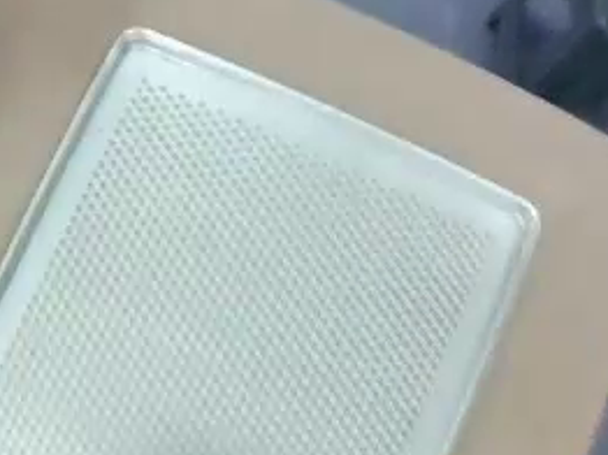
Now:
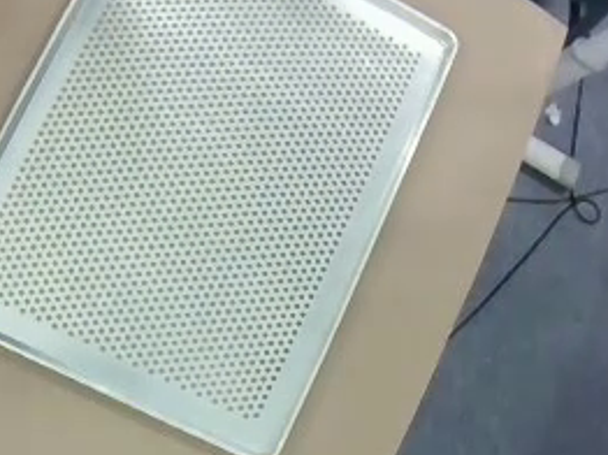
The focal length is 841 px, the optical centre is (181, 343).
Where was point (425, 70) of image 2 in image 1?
[496, 254]
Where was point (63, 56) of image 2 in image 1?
[28, 267]
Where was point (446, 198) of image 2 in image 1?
[525, 425]
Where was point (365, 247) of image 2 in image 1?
out of view
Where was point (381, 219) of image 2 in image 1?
out of view
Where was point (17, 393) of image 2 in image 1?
out of view
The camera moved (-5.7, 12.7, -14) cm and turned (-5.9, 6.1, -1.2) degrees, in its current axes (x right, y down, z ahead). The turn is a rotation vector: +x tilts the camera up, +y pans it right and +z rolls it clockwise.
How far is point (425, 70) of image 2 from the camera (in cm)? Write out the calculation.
Match in image 1: (496, 254)
Lens distortion: too large to triangulate
Depth ≈ 68.1 cm
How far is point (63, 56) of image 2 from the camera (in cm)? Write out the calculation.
Match in image 1: (28, 267)
Lens distortion: too large to triangulate
Depth ≈ 64.8 cm
